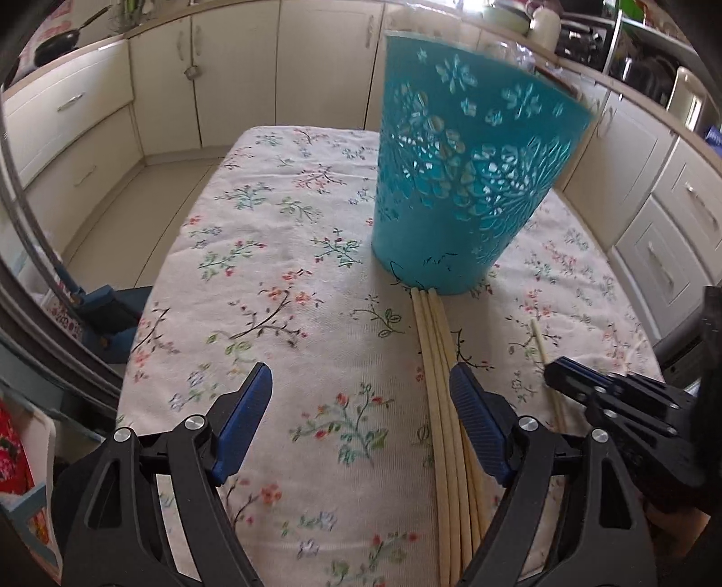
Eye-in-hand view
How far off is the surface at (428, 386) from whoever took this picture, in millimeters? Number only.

153

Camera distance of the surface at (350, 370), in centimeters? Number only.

15.4

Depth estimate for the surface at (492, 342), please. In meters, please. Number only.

0.177

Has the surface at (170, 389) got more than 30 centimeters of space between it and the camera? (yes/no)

no

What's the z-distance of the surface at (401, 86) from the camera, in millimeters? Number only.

108

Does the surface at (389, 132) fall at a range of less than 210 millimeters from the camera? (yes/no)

yes

